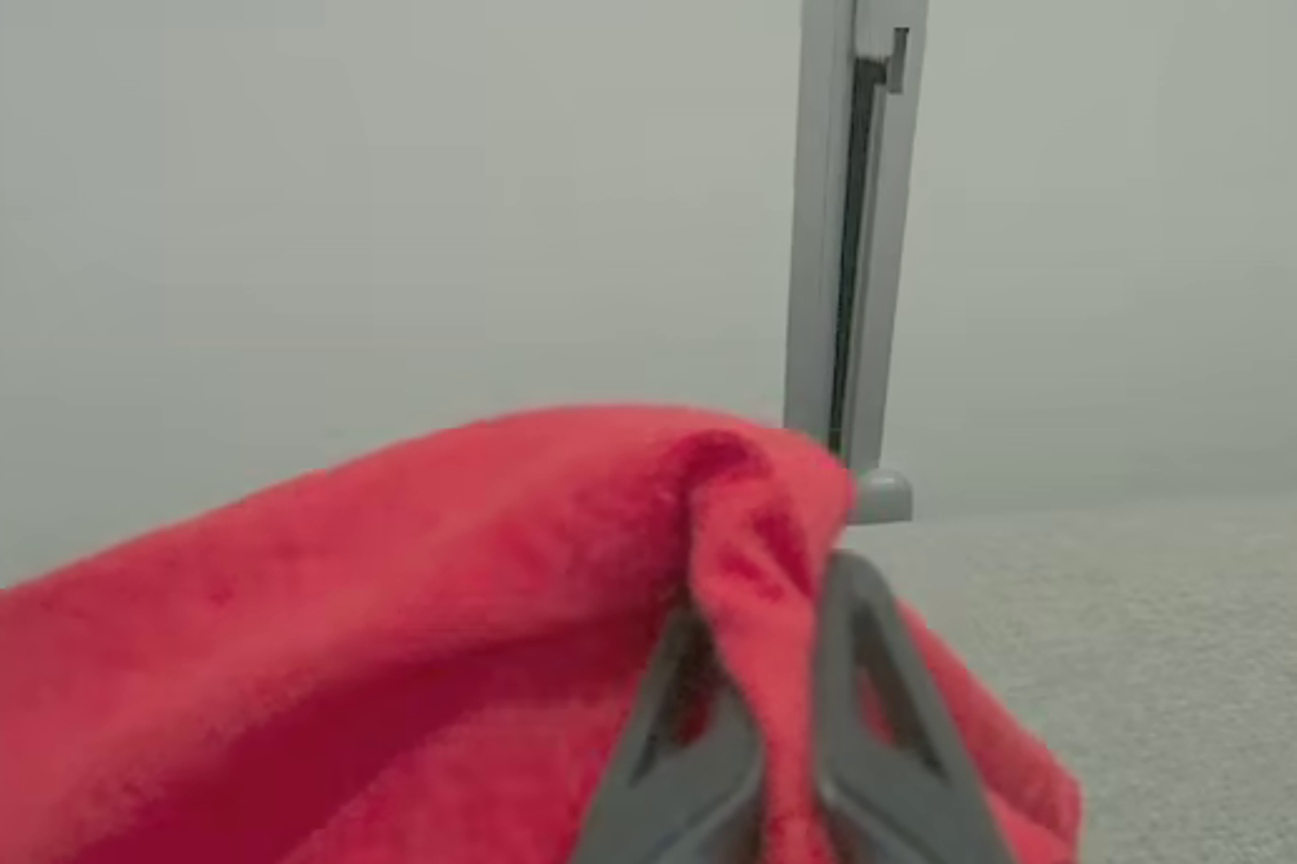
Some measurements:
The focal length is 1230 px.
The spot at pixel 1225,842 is 0.0 centimeters above the work surface.
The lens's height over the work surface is 21.0 centimeters.
